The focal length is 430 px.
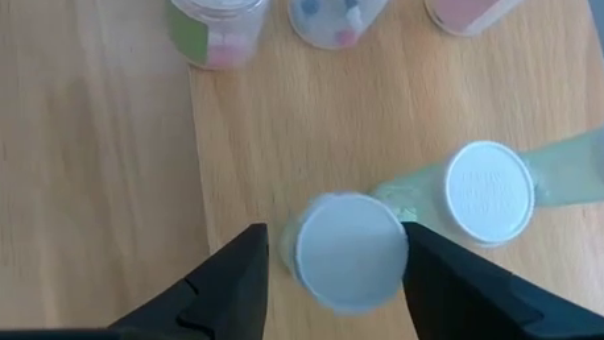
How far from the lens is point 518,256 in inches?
7.05

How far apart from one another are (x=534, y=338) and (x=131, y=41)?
202 millimetres

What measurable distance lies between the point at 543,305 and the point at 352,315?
0.102m

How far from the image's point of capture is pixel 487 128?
0.185 metres

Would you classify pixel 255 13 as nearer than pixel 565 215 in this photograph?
Yes

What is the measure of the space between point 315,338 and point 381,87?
0.332ft

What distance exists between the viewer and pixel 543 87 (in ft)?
0.642

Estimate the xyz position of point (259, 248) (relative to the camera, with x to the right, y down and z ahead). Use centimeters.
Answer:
(-0.9, 1.6, 9.0)

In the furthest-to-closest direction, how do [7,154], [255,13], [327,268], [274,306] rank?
[7,154]
[274,306]
[255,13]
[327,268]

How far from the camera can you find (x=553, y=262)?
0.182 m

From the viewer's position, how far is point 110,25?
0.658ft

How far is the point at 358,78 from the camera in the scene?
0.175m

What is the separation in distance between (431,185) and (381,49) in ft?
0.280

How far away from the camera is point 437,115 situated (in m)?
0.180

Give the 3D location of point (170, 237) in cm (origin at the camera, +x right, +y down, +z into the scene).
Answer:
(-5.9, 3.0, 19.1)

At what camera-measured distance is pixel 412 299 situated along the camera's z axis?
0.096m

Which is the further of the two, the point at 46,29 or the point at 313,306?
the point at 46,29

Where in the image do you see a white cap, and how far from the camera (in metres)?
(351,252), 0.097 metres
